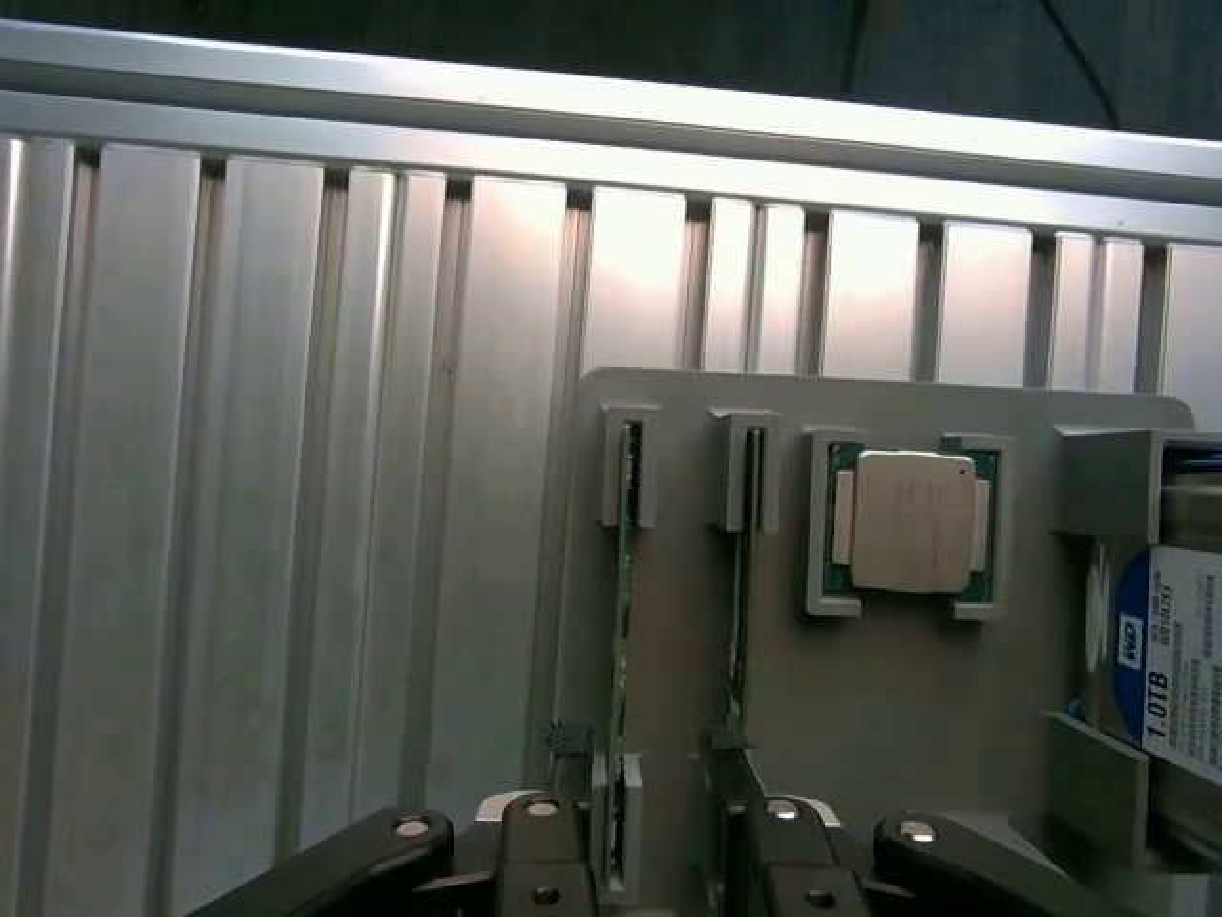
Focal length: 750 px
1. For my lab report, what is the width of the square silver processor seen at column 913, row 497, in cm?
Maybe 3.9 cm.
